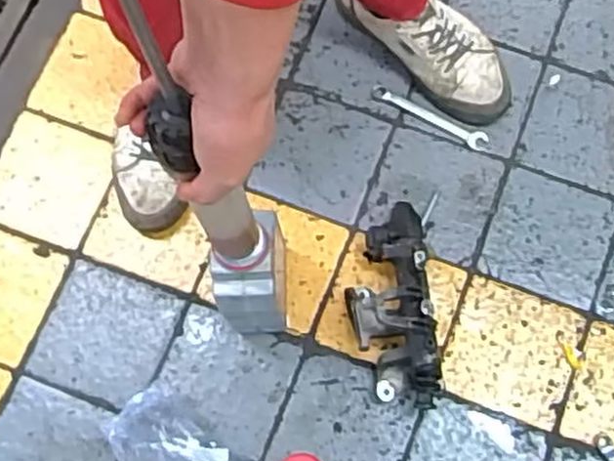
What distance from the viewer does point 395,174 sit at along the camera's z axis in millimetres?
973

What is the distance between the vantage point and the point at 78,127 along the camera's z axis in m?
1.01

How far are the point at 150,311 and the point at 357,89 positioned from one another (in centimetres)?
39.1

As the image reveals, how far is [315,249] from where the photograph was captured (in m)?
0.95

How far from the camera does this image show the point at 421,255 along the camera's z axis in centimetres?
85.5

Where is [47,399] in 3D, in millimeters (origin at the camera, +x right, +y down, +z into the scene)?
(-304, 201, 911)

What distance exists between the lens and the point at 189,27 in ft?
1.51

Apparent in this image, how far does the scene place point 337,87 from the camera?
1014mm

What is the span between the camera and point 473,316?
0.91m

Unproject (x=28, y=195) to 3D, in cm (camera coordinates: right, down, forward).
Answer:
(-34.7, -4.2, 98.8)

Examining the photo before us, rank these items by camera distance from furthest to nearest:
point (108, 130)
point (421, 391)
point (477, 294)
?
point (108, 130) > point (477, 294) > point (421, 391)

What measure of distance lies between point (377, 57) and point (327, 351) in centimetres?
39.9

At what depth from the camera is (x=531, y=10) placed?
103.4cm

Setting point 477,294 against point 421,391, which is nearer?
point 421,391

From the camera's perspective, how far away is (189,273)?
94.8 cm

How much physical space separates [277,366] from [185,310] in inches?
5.23

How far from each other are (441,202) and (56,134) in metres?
0.50

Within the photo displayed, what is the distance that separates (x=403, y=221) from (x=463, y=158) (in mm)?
148

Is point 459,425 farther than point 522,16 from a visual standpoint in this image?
No

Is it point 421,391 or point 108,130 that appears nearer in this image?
point 421,391

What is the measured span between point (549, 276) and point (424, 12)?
0.36m

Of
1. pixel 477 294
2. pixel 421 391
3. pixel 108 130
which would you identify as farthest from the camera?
pixel 108 130

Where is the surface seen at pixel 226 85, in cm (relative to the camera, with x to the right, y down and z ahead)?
(-4.8, -8.7, 47.1)
